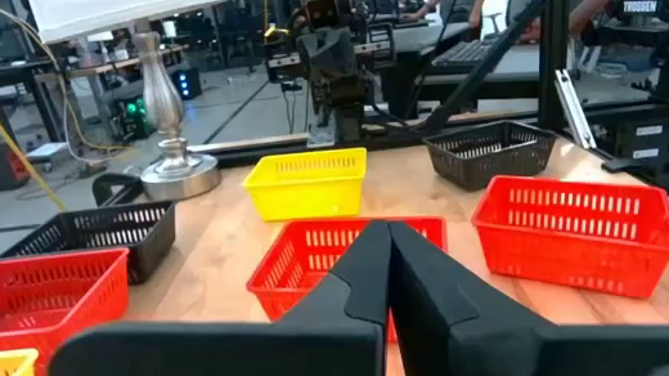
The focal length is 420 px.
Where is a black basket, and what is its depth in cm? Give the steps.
Position in the image: (490, 159)
Opposite edges: (434, 168), (555, 140)
Size in the image = √((555 − 434)² + (168 − 140)²) = 124 px
True size ≈ 16.7 cm
Depth = focal length × true size ÷ size in the image = 420 × 16.7 ÷ 124 = 56.6 cm
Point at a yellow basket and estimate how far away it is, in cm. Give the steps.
Position in the image: (305, 184)
Opposite edges: (247, 189), (362, 181)
Size in the image = √((362 − 247)² + (189 − 181)²) = 115 px
True size ≈ 14.0 cm
Depth = focal length × true size ÷ size in the image = 420 × 14.0 ÷ 115 = 51.1 cm
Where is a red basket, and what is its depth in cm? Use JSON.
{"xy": [25, 301], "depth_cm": 40.3}
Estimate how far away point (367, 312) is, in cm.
6.2
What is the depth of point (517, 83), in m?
0.911
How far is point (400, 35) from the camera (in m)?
1.247
